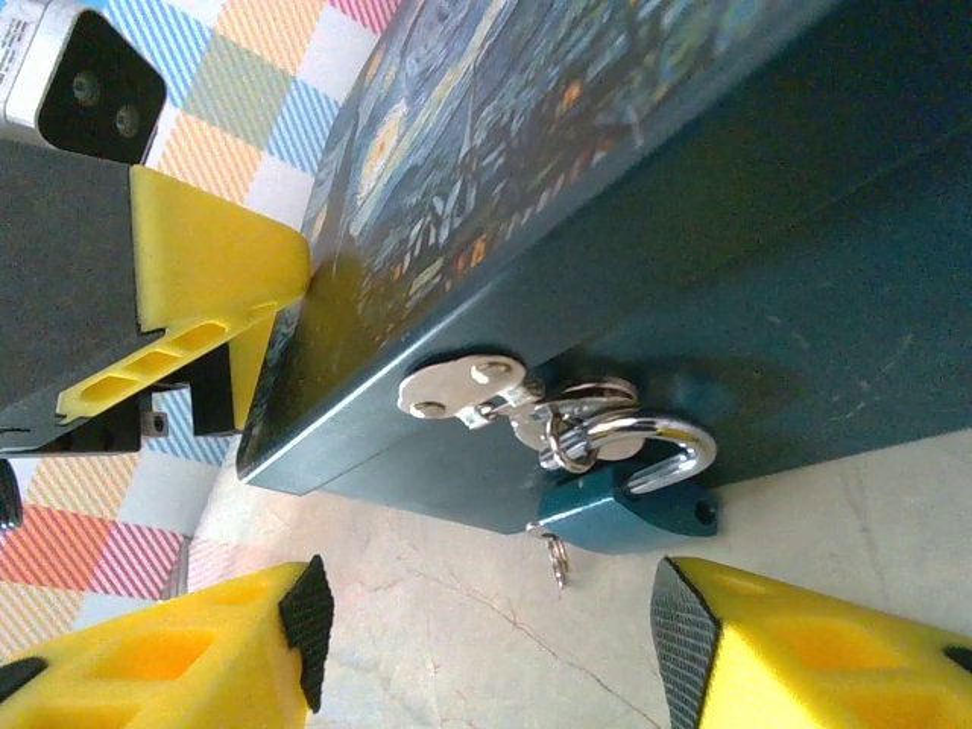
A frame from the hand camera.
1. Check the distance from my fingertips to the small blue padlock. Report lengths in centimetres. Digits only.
2.8
